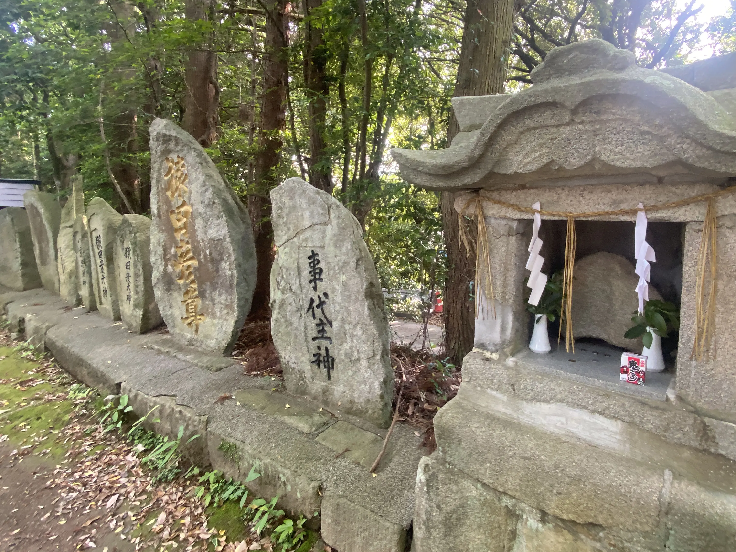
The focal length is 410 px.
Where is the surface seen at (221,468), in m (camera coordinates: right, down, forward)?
(-1.12, 1.49, 3.46)

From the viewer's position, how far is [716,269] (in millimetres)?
1555

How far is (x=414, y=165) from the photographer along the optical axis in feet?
6.84

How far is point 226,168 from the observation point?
299 inches

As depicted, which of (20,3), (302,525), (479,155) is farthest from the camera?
(20,3)

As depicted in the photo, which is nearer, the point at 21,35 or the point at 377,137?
the point at 377,137

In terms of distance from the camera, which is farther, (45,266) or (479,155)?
(45,266)

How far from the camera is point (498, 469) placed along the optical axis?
2.02 metres

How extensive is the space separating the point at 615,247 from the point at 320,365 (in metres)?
2.43

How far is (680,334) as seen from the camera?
1.70 metres

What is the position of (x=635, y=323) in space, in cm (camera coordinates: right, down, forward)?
(147, 26, 214)

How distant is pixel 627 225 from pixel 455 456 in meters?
1.72

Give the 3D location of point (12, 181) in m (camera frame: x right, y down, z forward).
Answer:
(-8.29, -2.26, 10.59)

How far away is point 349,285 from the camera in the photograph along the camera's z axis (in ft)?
10.9

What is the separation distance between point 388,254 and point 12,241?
8154 mm

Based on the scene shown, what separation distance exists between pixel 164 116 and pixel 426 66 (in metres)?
5.91

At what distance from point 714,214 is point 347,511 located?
98.9 inches

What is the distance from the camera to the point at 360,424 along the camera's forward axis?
3332mm

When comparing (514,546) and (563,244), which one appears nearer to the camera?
(514,546)

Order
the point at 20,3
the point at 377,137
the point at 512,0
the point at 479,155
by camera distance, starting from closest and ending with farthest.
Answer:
the point at 479,155
the point at 512,0
the point at 377,137
the point at 20,3

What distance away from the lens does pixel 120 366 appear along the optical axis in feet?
16.0

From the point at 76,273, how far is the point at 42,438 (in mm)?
3768

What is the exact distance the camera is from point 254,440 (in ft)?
10.7
